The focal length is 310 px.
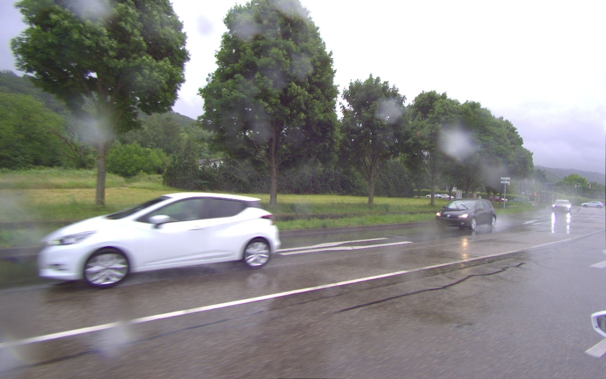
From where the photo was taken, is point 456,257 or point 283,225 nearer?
point 283,225

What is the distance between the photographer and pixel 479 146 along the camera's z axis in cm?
3433

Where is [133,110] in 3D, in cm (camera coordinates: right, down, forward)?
(-843, -385, 1526)

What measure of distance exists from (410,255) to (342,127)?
15.8 meters

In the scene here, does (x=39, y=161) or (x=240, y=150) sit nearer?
(x=240, y=150)

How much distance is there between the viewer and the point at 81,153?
4766cm

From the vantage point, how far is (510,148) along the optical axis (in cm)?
4153

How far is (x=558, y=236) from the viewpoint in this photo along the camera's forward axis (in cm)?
1287

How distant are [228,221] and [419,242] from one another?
7.11 m

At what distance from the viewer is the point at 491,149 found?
3339 cm

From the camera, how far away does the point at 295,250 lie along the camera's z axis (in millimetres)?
6727

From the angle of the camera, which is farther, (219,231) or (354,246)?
(354,246)

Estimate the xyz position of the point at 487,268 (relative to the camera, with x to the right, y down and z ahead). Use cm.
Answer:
(406, 165, 693)

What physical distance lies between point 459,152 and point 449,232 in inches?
756

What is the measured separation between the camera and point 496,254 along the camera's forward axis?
8.78 meters

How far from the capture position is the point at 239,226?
19.5 ft

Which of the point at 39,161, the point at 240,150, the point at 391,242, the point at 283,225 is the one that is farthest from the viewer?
the point at 39,161

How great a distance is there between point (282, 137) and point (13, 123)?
53.1m

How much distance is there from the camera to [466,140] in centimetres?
2860

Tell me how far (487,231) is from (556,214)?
35427 millimetres

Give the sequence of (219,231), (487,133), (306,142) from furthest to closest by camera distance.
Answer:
1. (487,133)
2. (306,142)
3. (219,231)

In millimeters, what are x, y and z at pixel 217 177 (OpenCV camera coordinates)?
(-13939, -2103, 49638)

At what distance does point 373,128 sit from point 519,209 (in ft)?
69.6
